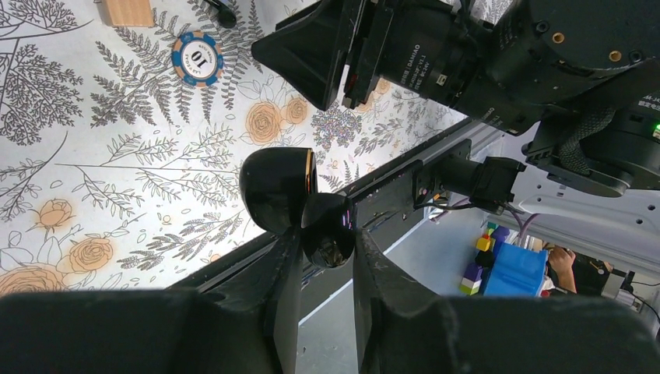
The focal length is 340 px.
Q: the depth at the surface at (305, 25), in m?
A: 0.219
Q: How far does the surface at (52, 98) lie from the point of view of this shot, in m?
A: 0.203
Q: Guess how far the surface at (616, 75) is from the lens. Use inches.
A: 5.9
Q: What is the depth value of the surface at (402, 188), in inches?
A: 21.1
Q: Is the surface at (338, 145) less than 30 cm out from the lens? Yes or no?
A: No
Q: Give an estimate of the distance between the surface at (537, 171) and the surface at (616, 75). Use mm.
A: 383
